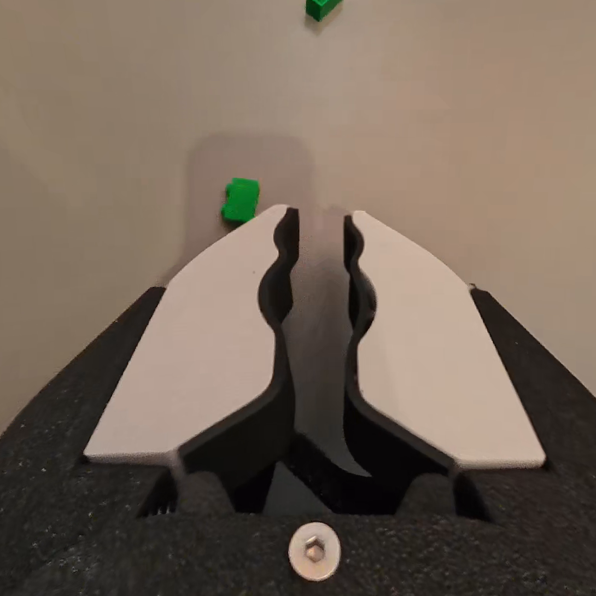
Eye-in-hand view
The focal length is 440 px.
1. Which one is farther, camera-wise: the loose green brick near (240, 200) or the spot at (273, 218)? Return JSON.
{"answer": "loose green brick near (240, 200)"}
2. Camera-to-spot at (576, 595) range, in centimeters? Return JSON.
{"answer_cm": 4.9}
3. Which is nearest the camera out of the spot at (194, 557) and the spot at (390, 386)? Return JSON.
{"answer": "spot at (194, 557)"}
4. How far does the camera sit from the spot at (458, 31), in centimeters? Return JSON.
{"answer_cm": 17.1}
